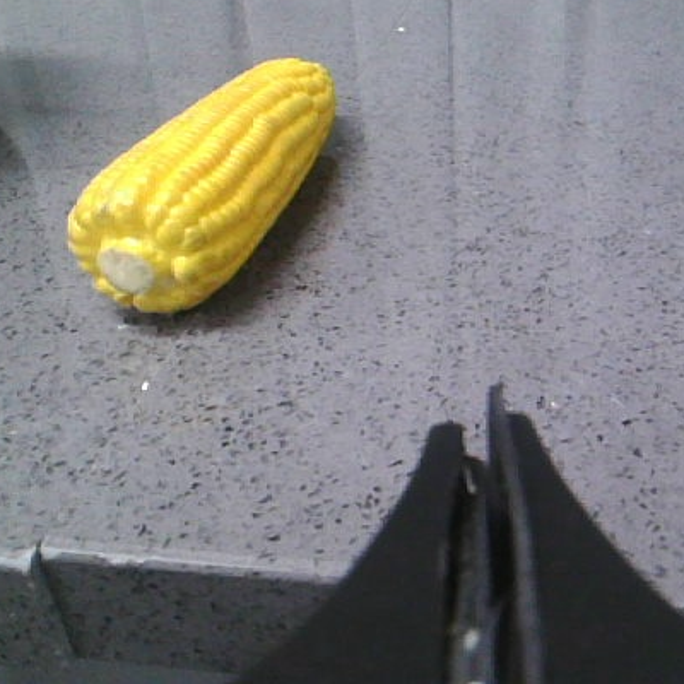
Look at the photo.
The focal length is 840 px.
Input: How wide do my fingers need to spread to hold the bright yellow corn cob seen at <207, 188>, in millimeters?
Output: It measures about 54 millimeters.
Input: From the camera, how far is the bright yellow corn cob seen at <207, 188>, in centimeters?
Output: 26.0 centimeters.
